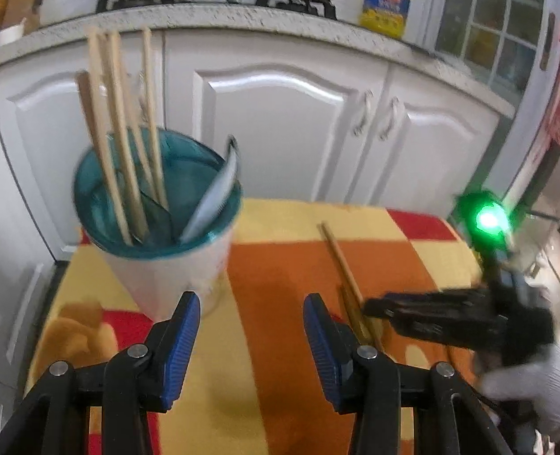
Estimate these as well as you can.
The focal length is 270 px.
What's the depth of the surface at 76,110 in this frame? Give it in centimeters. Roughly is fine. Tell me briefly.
Looking through the camera, the surface at 76,110 is about 41 cm away.

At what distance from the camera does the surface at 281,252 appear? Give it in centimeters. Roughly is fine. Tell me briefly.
In this image, the depth of the surface at 281,252 is roughly 32 cm.

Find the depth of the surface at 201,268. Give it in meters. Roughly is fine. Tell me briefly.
The surface at 201,268 has a depth from the camera of 0.17 m.

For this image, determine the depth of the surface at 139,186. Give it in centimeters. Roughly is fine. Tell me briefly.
In camera coordinates, the surface at 139,186 has a depth of 20 cm.

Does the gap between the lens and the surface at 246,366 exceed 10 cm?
Yes

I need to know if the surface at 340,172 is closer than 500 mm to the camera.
No

